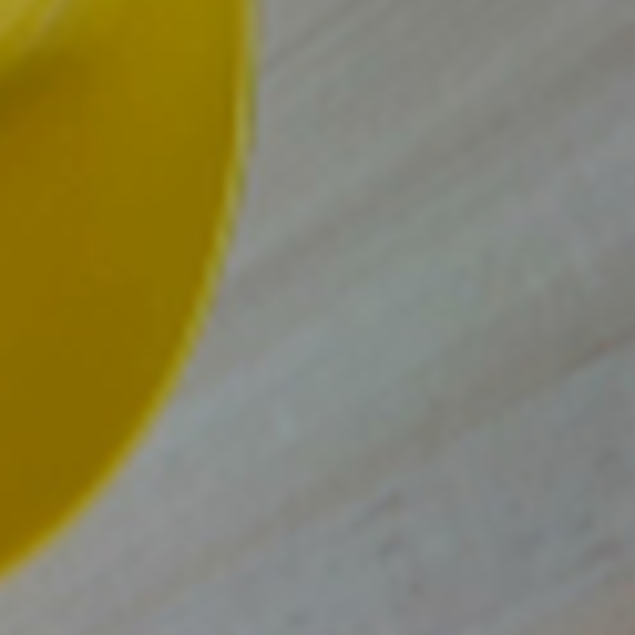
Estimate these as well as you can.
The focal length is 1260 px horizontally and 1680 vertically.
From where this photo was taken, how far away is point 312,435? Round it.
0.19 m
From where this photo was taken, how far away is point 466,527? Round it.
0.20 m
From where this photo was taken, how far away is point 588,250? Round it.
0.18 m
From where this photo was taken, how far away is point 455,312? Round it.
0.18 m
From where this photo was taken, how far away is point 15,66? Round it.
0.16 m
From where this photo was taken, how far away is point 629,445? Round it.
0.19 m
